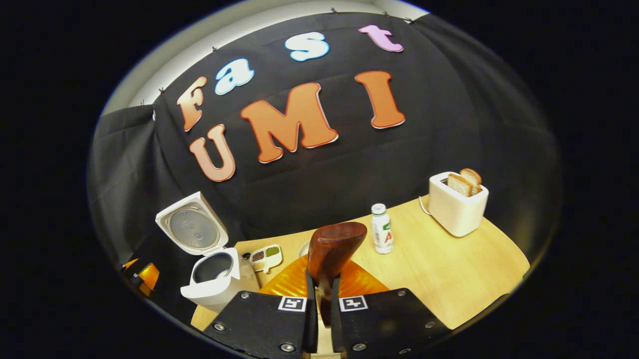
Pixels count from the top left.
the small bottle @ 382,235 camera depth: 15.6 inches.
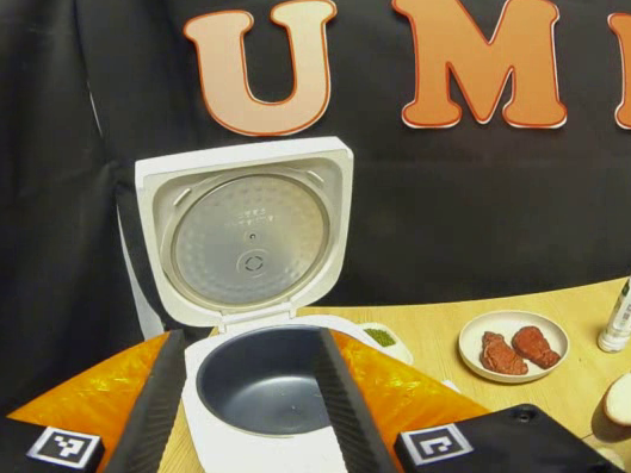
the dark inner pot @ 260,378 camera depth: 19.8 inches.
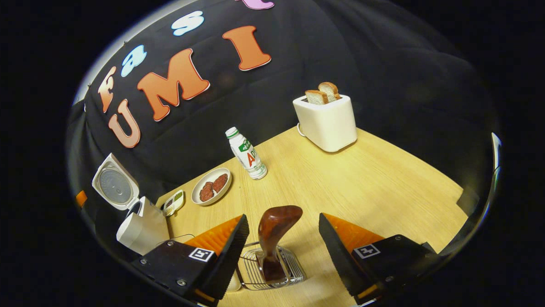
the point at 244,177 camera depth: 20.3 inches.
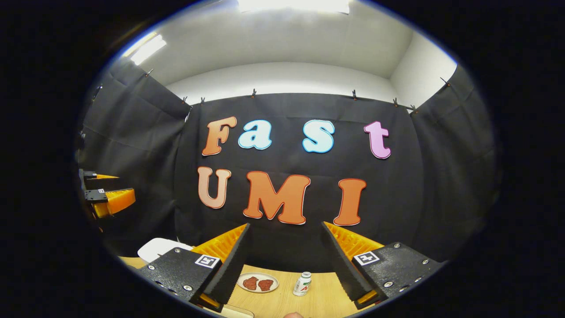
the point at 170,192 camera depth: 34.2 inches.
